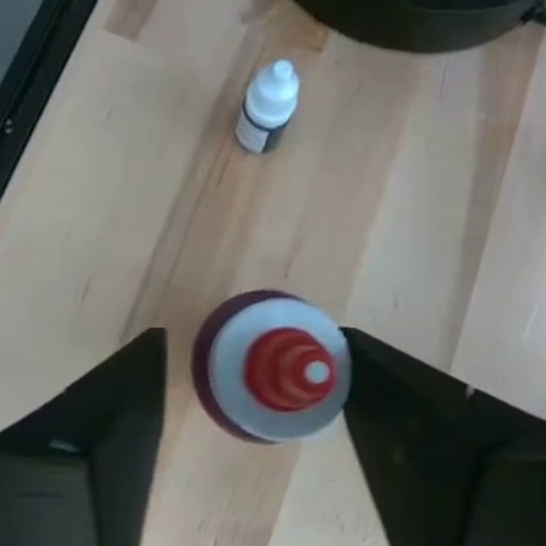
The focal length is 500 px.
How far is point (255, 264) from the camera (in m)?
0.193
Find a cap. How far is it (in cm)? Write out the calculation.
Position in the image: (288, 369)
Edge pixels: (257, 339), (318, 400)
Apparent size = sqrt((318 - 257)**2 + (400 - 339)**2) = 86 px
True size ~ 1.6 cm
Distance = focal length * true size / apparent size = 500 * 1.6 / 86 = 9.3 cm
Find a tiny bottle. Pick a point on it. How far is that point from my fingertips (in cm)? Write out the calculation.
Where the fingertips would meet: at (263, 354), depth ~ 10.9 cm
Tiny bottle: at (269, 106), depth ~ 16.8 cm
Forward = object depth - fingertip depth = 16.8 - 10.9 = 5.9 cm
Right of the fingertips ~ 0.8 cm
Down from the fingertips ~ -7.4 cm
Total distance = sqrt(forward**2 + right**2 + down**2) = sqrt(5.9**2 + 0.8**2 + (-7.4)**2) = 9.5 cm
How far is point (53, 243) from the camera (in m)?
0.190
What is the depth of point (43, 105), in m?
0.200
